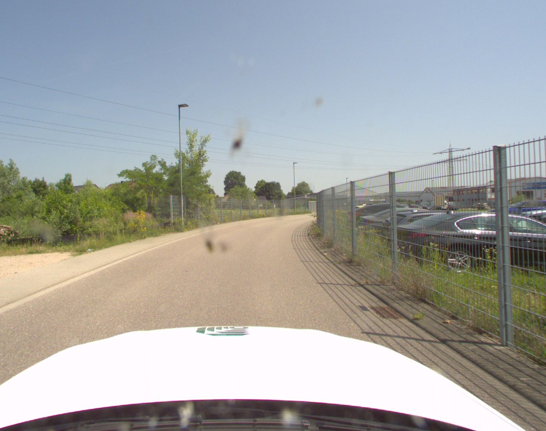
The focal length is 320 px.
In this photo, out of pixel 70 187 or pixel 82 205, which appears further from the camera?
pixel 70 187

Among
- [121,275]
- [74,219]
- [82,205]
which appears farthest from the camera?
[82,205]

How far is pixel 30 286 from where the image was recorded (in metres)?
5.39

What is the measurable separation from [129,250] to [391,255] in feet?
26.2

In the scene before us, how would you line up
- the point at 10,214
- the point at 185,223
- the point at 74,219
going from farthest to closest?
the point at 10,214, the point at 185,223, the point at 74,219

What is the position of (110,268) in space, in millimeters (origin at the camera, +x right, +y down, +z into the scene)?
(-4066, 1323, 7397)

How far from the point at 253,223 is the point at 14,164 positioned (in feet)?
105

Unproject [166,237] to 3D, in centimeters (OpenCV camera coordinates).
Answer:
(-527, 104, 1490)

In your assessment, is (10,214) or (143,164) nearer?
(143,164)

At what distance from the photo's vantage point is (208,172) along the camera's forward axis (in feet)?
76.7

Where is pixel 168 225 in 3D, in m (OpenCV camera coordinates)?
(-5.85, 0.55, 16.99)

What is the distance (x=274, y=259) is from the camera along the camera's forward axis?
9.19 metres

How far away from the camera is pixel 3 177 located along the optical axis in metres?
34.3

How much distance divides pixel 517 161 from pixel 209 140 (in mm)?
22158

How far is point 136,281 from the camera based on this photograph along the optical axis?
623 centimetres

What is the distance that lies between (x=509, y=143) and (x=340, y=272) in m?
4.49

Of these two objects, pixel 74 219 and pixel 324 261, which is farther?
pixel 74 219

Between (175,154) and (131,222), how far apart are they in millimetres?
9601

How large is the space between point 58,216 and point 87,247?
6.70ft

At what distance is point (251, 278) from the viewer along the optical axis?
22.5ft

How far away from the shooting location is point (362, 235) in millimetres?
8232

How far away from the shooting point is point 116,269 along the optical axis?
23.7ft

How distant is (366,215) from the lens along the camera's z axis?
7.79 m
